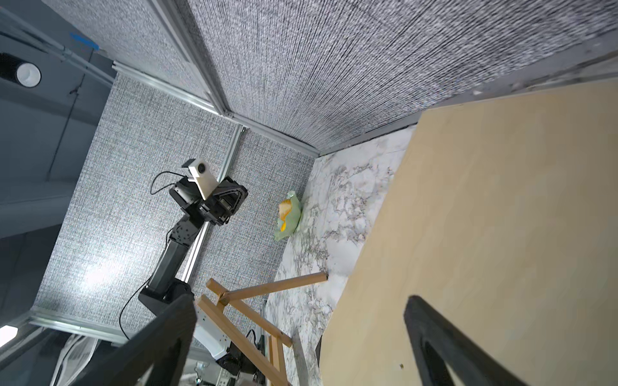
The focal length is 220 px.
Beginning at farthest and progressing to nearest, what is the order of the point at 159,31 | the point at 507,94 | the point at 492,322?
the point at 159,31 → the point at 507,94 → the point at 492,322

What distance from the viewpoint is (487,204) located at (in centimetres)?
20.9

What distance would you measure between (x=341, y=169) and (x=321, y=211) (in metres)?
0.150

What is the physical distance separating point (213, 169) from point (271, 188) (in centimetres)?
28.2

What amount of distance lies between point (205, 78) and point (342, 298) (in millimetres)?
615

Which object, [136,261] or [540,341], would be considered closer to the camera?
[540,341]

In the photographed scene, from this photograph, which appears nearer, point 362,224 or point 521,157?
point 521,157

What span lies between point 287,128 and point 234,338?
25.74 inches

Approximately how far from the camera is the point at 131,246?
97.3 cm

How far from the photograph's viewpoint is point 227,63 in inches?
19.13

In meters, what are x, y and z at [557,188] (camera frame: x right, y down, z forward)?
(0.194, 0.001, 0.164)

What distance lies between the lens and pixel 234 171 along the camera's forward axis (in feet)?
3.397

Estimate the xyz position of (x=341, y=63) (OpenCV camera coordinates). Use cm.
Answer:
(5.9, -16.9, 31.7)

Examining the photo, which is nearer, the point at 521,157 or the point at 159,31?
the point at 521,157

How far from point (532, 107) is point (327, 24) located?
223mm

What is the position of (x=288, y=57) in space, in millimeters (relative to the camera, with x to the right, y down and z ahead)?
(-21, -210, 373)

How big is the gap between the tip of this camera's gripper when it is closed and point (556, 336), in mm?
175

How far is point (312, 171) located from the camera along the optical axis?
1.073 metres

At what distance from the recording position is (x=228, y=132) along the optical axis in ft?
3.350

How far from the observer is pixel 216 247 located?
103.6 centimetres

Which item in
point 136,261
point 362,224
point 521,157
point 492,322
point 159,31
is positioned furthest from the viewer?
point 136,261

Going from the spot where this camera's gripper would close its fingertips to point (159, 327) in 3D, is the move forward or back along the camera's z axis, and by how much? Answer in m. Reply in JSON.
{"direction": "back", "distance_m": 0.021}

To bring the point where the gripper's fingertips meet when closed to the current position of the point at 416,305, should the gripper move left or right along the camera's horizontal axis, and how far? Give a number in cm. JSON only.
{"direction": "right", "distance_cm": 4.6}

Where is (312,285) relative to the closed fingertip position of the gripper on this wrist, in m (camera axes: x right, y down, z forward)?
(0.030, 0.196, 0.487)

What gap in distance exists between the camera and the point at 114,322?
0.974 meters

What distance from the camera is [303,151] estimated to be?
3.426 ft

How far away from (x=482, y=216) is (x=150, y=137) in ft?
3.798
